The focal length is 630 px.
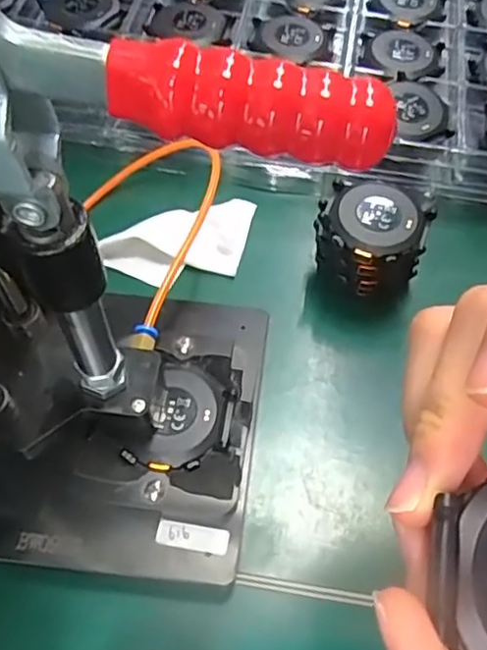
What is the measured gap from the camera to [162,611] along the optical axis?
0.27 m

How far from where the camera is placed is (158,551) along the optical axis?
0.26m

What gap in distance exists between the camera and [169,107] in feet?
0.43

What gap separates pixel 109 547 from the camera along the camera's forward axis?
0.26 meters

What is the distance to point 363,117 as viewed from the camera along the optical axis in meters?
0.13

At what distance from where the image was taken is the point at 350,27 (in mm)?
429

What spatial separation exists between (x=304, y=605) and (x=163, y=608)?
61mm

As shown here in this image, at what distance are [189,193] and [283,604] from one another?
24.6cm

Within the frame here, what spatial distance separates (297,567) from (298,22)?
0.34 metres

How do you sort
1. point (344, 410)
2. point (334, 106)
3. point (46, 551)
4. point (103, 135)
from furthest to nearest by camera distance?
point (103, 135)
point (344, 410)
point (46, 551)
point (334, 106)

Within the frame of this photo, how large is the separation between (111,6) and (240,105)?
0.34m

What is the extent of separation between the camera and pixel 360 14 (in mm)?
423

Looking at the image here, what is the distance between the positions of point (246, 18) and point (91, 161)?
0.14 m

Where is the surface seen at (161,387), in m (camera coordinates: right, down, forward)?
(-0.035, 0.028, 0.286)

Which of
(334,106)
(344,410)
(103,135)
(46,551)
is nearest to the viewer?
(334,106)

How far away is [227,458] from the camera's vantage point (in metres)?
0.27

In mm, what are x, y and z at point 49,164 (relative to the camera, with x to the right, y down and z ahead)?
(-49, -41, 165)

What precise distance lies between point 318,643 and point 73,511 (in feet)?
0.39

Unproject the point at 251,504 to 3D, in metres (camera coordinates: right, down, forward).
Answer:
(0.005, 0.083, 0.293)

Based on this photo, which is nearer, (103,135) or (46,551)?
(46,551)

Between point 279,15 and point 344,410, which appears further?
point 279,15

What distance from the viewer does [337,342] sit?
0.34 meters

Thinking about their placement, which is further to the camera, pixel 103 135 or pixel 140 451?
pixel 103 135
